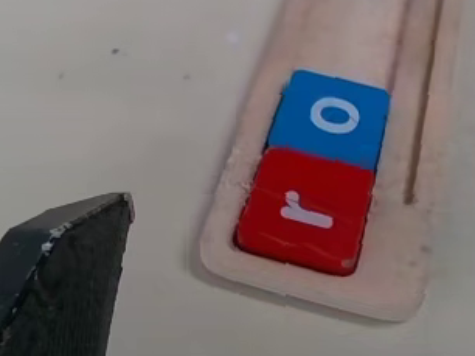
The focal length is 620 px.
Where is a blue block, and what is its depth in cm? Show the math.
Pixel: (328, 118)
Endpoints: (280, 107), (383, 130)
Span in pixels = √((383 - 280)² + (130 - 107)²) = 106 px
Physical span ≈ 2.9 cm
Distance = focal length · physical span / span in pixels = 620 · 2.9 / 106 = 17.0 cm
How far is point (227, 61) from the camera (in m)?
0.19
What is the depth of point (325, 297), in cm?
14.5
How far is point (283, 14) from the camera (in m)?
0.20
